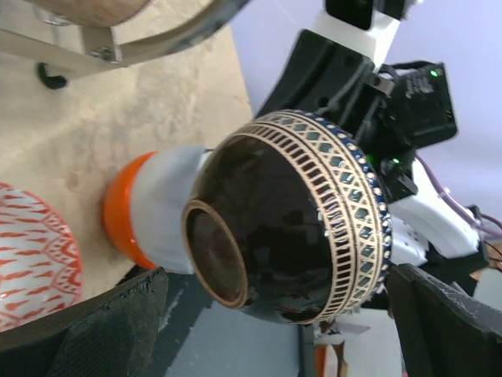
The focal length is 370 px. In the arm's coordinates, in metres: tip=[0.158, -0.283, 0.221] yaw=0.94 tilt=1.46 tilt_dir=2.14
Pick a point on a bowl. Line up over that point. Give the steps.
Bowl: pixel (286, 218)
Where the gripper would land: (284, 270)
Error right in the image ~ -0.012 m
Error up in the image ~ 0.018 m
Image right, in the arm's axes = (cos(yaw), sin(yaw)) = (cos(0.94), sin(0.94)) = (0.590, 0.808)
Image up, in the arm's axes = (-sin(yaw), cos(yaw)) = (-0.808, 0.590)
Move = error right * image right + error up * image up = -0.012 * (0.590, 0.808) + 0.018 * (-0.808, 0.590) = (-0.022, 0.001) m
New position = tip + move = (0.158, -0.283) + (-0.022, 0.001) = (0.136, -0.282) m
Distance to move = sqrt((-0.022)**2 + 0.001**2) = 0.022 m
Lined up to begin with (within 0.02 m)? 0.022 >= 0.02, so no
